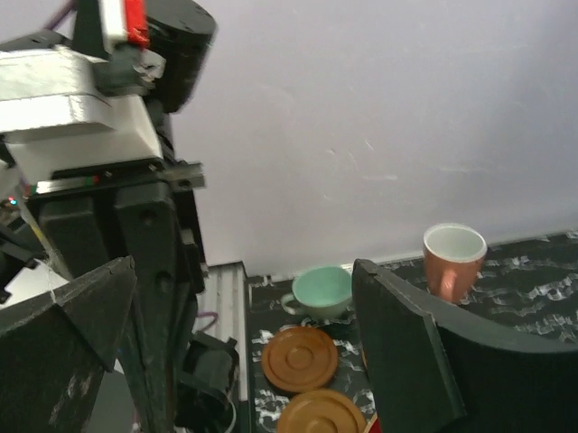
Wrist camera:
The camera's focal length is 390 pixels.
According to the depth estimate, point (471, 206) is 28.8 inches from the camera.
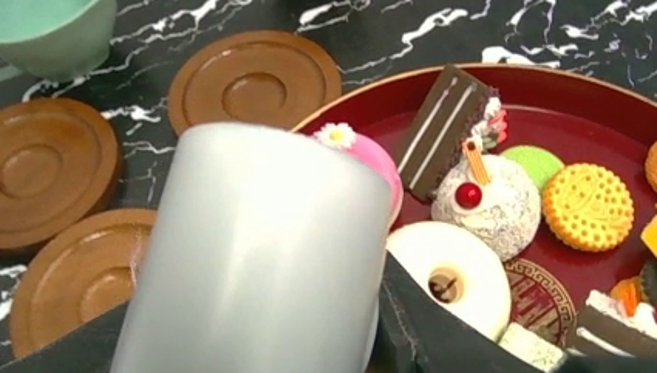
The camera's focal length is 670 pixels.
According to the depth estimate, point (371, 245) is 4.0 inches from the camera.
